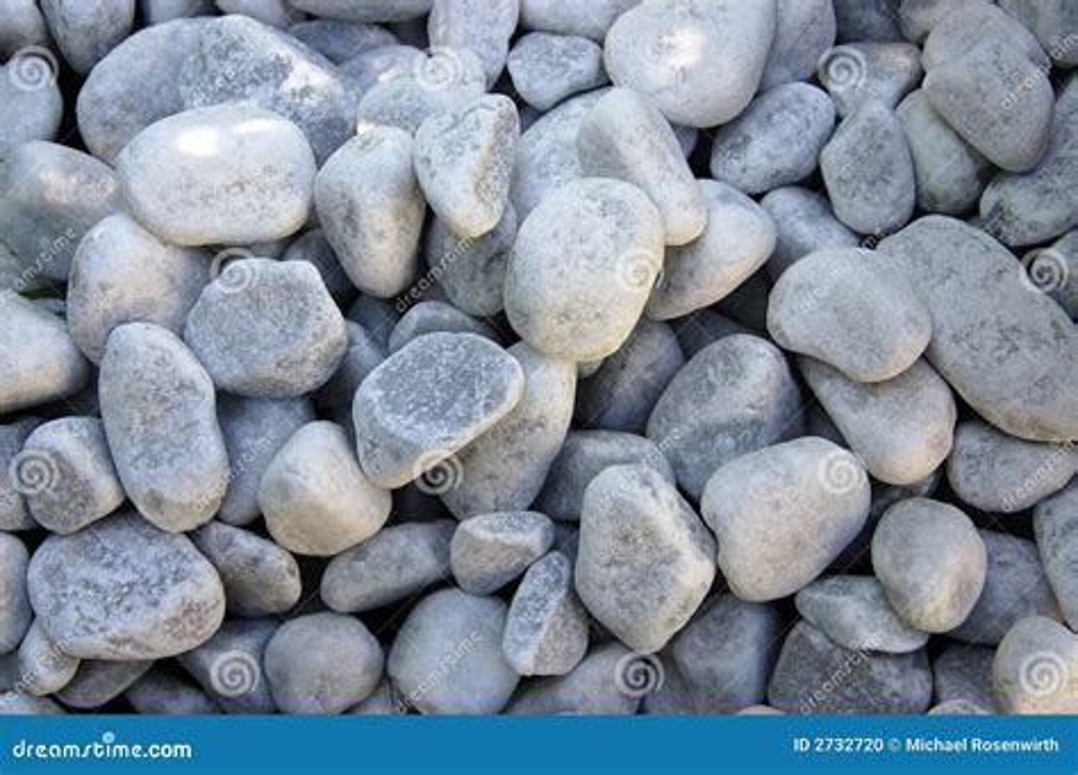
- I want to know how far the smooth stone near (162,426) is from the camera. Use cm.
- 78.7 cm
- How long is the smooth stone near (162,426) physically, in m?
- 0.068 m
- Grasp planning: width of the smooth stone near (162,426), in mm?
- 35 mm
